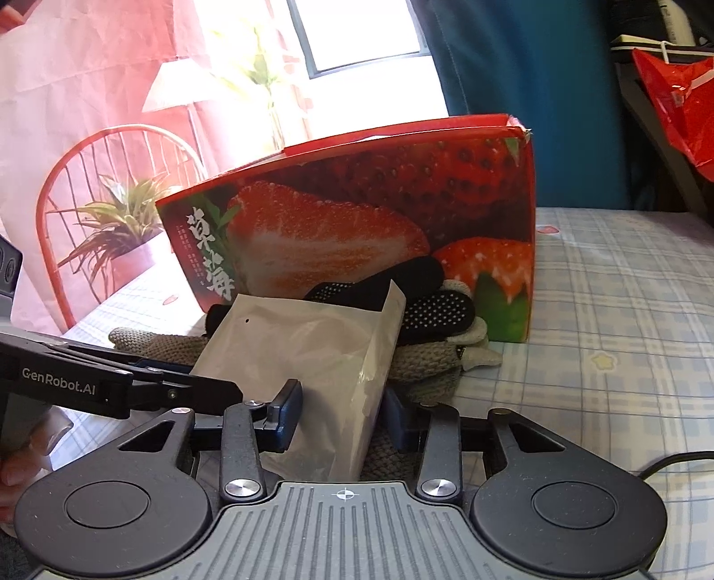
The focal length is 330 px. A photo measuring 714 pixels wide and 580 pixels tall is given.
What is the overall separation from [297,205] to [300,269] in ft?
0.158

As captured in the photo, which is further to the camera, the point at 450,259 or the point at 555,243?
the point at 555,243

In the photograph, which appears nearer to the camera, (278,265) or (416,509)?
(416,509)

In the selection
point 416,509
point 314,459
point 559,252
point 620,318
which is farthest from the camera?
point 559,252

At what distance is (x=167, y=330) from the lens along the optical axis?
1.083 feet

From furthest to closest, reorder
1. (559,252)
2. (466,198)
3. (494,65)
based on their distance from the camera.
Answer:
1. (494,65)
2. (559,252)
3. (466,198)

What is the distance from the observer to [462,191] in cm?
15.4

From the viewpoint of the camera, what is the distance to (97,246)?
0.496 m

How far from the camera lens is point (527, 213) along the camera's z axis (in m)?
0.144

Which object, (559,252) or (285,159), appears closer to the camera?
(285,159)

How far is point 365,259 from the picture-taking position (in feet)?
0.672

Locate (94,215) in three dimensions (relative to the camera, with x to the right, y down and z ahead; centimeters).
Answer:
(-46.0, -18.2, 48.0)

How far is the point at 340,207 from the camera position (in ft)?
0.626

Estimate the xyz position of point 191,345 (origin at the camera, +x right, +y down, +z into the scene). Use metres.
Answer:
(-0.115, 0.025, 0.240)

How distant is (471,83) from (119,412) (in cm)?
53.1

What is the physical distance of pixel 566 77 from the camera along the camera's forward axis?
0.922 ft

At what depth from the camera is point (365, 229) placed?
19.2cm

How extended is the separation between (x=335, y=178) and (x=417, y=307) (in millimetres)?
88

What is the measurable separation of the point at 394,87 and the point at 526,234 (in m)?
1.992

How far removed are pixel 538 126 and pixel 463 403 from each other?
42.4 cm

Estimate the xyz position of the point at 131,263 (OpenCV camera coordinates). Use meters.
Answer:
(-0.416, -0.097, 0.565)

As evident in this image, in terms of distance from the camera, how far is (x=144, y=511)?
45 millimetres
